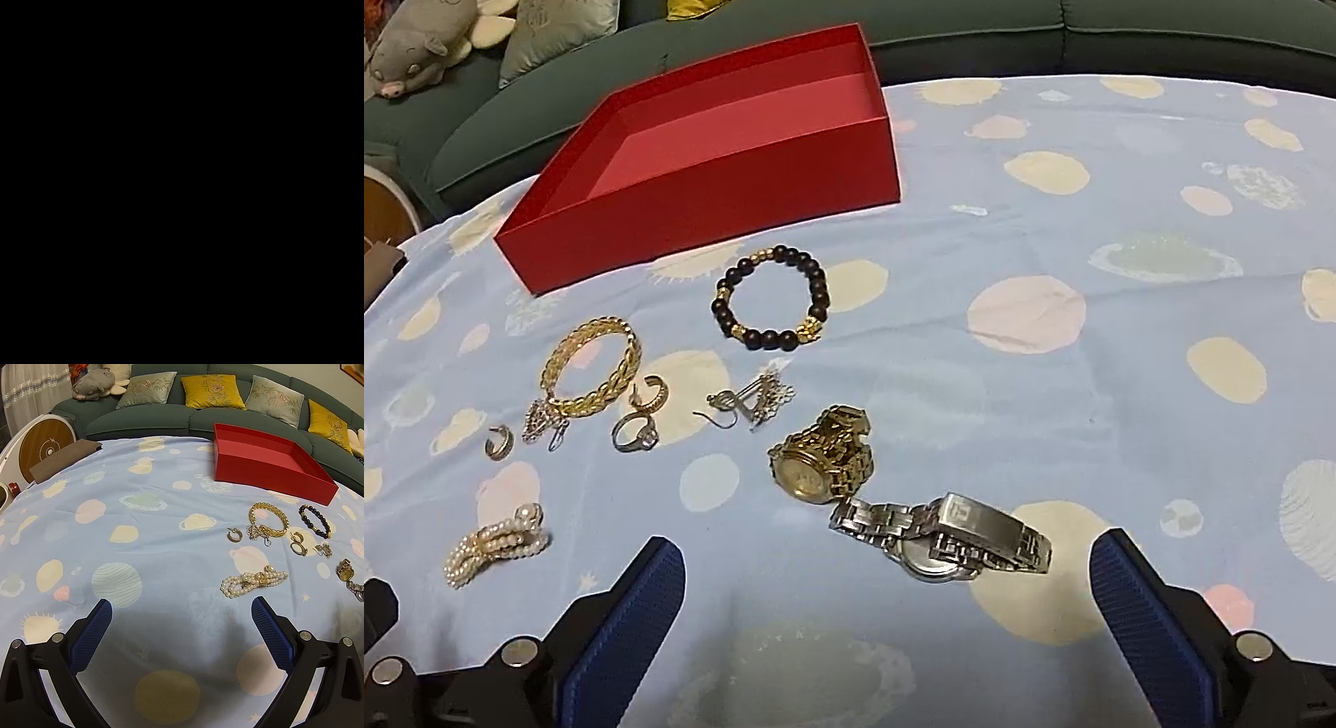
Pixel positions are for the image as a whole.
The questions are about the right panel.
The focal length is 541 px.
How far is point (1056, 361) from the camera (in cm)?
19.3
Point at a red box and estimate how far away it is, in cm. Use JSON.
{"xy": [724, 165], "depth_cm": 24.6}
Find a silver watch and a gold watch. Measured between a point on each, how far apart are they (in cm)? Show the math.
Silver watch: pixel (946, 535), depth ≈ 14.5 cm
Gold watch: pixel (825, 467), depth ≈ 16.5 cm
Offset in the image plane ≈ 3.9 cm
Depth offset = 16.5 - 14.5 = 2.0 cm
Total distance = √(offset in the image plane² + depth offset²) = √(3.9² + 2.0²) = 4.4 cm
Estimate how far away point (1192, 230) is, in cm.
22.8
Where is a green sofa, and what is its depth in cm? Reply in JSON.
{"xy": [1143, 8], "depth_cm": 67.6}
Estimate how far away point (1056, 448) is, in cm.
17.0
